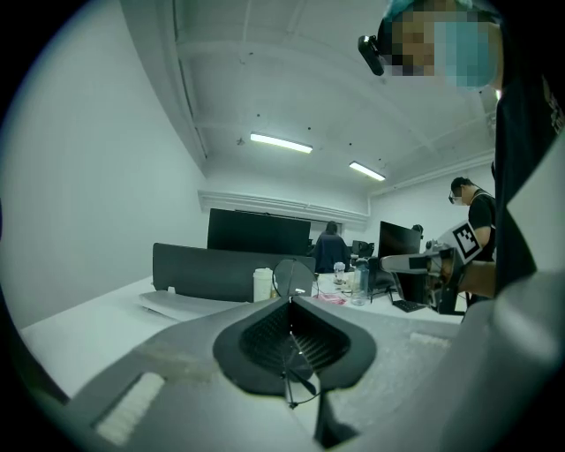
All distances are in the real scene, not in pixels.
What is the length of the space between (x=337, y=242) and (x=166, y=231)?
2.443 meters

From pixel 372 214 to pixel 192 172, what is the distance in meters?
5.077

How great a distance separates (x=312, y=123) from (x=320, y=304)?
313.6cm

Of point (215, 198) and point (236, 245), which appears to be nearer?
point (236, 245)

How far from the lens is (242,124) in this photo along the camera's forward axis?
2.294 meters

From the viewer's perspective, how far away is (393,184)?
3205 millimetres

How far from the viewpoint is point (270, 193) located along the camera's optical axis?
3.498 m

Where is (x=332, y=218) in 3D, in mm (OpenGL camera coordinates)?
(1377, 293, -3778)

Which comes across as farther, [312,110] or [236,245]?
[312,110]

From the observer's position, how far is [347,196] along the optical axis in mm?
3991

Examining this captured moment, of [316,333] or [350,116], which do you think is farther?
[350,116]

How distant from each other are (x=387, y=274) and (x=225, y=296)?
872 mm

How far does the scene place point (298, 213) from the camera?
3.589 m

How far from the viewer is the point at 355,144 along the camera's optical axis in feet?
8.540

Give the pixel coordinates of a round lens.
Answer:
(293, 278)

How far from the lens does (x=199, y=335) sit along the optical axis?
1.92 inches

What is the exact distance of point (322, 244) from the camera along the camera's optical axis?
145.8 centimetres

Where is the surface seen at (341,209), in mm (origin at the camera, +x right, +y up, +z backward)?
(1605, 542, -3650)
